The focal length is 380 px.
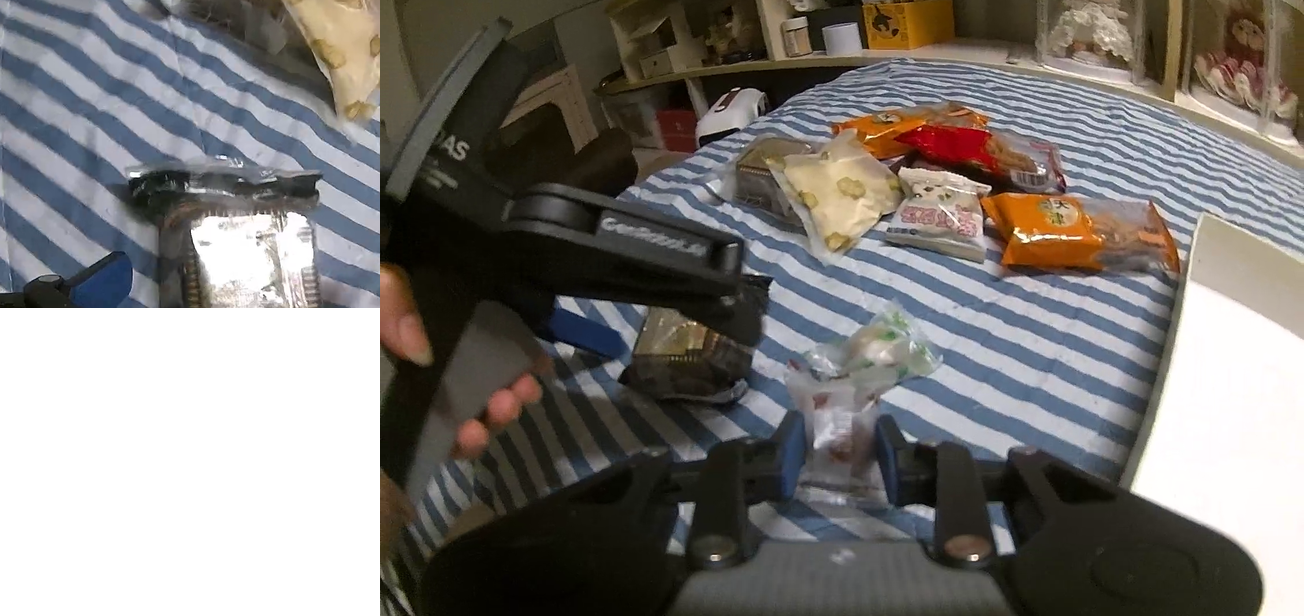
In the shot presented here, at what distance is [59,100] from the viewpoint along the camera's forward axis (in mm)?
178

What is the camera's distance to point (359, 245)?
0.547 ft

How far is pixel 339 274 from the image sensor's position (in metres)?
0.160

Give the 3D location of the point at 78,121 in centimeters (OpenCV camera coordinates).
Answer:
(-5.3, -1.5, 17.5)

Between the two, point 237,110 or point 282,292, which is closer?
point 282,292

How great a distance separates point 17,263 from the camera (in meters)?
0.146

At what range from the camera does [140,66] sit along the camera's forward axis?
0.634 feet

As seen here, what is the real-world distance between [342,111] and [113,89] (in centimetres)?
12.0

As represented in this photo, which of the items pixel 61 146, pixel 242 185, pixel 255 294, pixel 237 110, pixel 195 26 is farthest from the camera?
pixel 195 26

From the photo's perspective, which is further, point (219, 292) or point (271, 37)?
point (271, 37)

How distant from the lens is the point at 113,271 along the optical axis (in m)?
0.122

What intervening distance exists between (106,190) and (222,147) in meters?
0.058

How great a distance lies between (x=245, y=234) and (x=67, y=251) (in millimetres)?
75

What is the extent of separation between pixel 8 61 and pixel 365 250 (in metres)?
0.208

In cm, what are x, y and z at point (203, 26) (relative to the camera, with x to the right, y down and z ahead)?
(0.6, -7.3, 21.1)

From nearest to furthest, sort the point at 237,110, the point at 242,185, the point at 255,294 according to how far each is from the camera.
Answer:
1. the point at 255,294
2. the point at 242,185
3. the point at 237,110

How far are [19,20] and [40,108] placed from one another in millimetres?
67

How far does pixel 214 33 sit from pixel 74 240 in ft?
0.438

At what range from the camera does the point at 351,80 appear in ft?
0.615

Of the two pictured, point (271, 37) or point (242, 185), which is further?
point (271, 37)

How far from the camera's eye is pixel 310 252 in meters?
0.124

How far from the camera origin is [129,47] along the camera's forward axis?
197 millimetres

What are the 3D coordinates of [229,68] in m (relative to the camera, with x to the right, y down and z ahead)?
(0.021, -0.045, 0.201)
